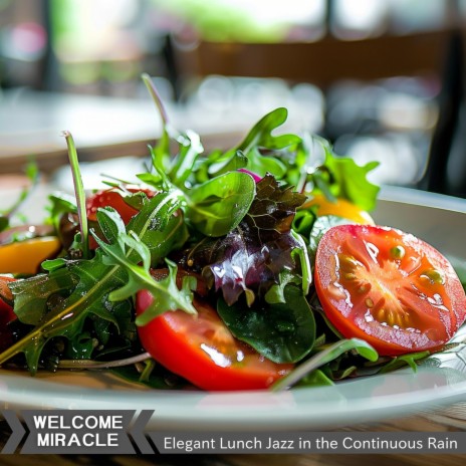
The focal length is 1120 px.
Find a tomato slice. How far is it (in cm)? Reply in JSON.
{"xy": [205, 350], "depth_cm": 38.5}
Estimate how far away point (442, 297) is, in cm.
43.1
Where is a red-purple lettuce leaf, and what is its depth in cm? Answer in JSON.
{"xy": [252, 246], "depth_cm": 42.9}
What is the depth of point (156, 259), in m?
0.426
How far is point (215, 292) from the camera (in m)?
0.415
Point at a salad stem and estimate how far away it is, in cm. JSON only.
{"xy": [78, 193], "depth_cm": 42.6}
